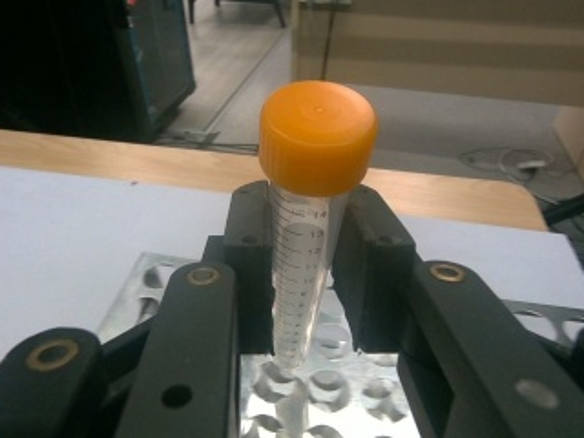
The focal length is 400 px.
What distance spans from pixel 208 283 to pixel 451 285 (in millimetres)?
43

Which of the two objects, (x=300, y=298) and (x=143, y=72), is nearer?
(x=300, y=298)

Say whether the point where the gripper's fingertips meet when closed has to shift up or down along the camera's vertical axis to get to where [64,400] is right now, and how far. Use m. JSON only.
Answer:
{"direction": "down", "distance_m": 0.017}

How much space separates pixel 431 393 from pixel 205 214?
30.9cm

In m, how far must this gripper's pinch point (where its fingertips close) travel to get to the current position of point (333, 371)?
0.08

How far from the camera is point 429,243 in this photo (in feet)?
1.10

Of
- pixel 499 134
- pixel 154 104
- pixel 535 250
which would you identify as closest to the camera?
pixel 535 250

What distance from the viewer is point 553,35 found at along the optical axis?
120.4 centimetres

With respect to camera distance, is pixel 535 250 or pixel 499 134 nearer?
pixel 535 250

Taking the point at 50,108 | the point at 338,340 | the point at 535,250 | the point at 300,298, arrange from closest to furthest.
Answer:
the point at 300,298 < the point at 338,340 < the point at 535,250 < the point at 50,108

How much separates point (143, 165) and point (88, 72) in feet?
3.65

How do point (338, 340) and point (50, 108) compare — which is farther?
point (50, 108)

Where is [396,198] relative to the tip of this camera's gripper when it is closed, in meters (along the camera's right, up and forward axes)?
(0.103, 0.028, 0.299)

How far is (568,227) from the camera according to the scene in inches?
52.85

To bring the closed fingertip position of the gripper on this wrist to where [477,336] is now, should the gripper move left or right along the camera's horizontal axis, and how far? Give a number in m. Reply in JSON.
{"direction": "right", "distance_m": 0.023}

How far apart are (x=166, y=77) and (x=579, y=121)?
5.671 ft

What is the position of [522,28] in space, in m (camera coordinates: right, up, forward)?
(0.689, 0.570, 1.210)

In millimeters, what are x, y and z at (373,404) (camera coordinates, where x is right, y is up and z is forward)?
(32, -75, 161)

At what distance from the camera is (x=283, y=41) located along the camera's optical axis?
2890mm

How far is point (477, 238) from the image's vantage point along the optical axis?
1.119 feet

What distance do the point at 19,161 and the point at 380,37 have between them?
3.867 feet

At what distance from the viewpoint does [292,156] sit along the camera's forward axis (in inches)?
2.45

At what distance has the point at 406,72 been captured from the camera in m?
1.37

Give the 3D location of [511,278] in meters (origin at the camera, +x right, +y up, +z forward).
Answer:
(0.167, -0.045, 0.308)

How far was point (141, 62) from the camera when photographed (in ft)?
4.91

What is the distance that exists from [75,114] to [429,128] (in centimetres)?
151.0

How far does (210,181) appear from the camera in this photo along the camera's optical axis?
434mm
